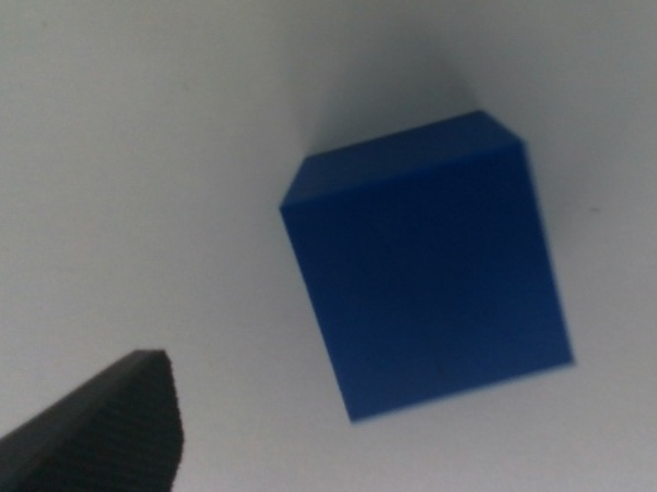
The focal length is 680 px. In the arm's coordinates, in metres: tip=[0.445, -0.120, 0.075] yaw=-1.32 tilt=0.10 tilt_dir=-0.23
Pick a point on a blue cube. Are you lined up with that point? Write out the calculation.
Blue cube: pixel (428, 278)
Spot straight below the gripper: (431, 329)
Gap right in the image ≈ 0.000 m
Gap up in the image ≈ 0.011 m
Image right, in the arm's axes = (cos(yaw), sin(yaw)) = (cos(-1.32), sin(-1.32)) = (0.248, -0.969)
Image up, in the arm's axes = (-sin(yaw), cos(yaw)) = (0.969, 0.248)
Move = gap right × image right + gap up × image up = 0.000 × (0.248, -0.969) + 0.011 × (0.969, 0.248) = (0.011, 0.003) m
New position = tip + move = (0.445, -0.120) + (0.011, 0.003) = (0.456, -0.117) m
Distance to move = √(0.011² + 0.003²) = 0.011 m
Lined up (within 0.02 m)? 0.011 < 0.02, so yes
